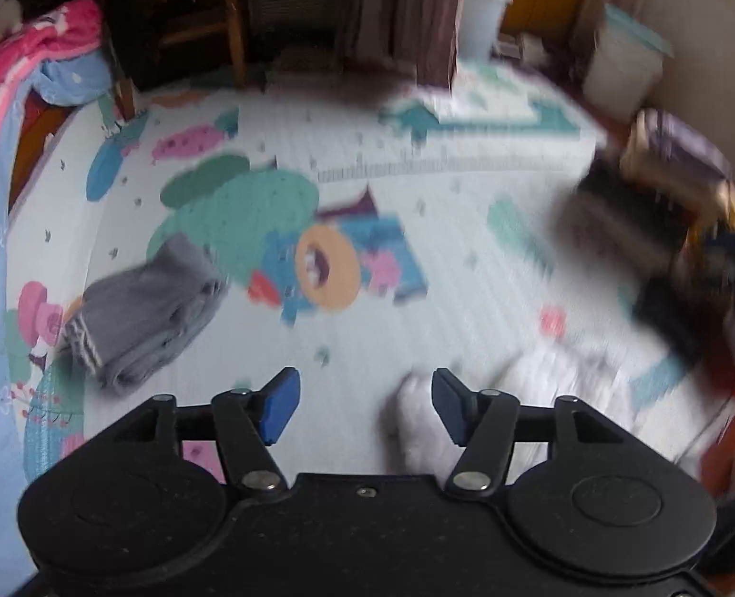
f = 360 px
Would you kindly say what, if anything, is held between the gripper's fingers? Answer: Nothing can be seen held between the gripper's fingers, which are open.
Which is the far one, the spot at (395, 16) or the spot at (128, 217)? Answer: As for the spot at (395, 16) and the spot at (128, 217), the farther away is the spot at (395, 16).
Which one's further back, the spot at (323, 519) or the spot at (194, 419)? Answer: Comparing the spot at (323, 519) with the spot at (194, 419), the object at greater depth is the spot at (194, 419).
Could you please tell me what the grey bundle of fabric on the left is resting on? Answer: The grey fabric is resting on a white mat printed with colourful cartoon pictures.
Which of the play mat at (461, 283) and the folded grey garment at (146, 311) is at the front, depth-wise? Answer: In this photo, of the play mat at (461, 283) and the folded grey garment at (146, 311), the one closer to the camera is the folded grey garment.
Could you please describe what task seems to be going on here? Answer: It looks as though clothes or other fabric items are being folded or tidied.
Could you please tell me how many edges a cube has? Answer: Twelve edges
